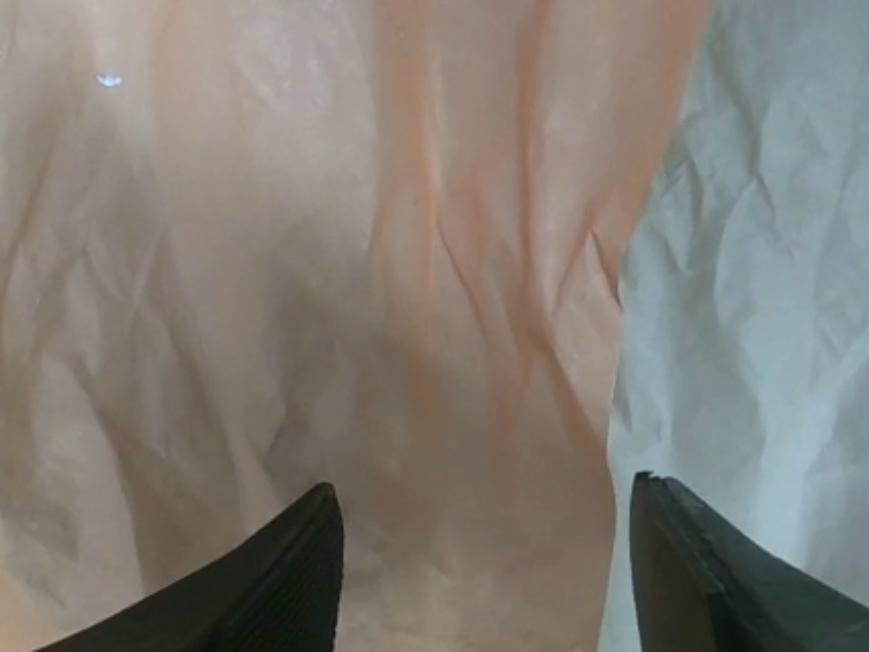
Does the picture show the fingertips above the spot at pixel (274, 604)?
Yes.
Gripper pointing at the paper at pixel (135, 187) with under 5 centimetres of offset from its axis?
no
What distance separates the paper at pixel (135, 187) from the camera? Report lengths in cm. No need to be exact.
Depth: 13 centimetres.
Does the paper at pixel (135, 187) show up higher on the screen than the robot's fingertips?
Yes.
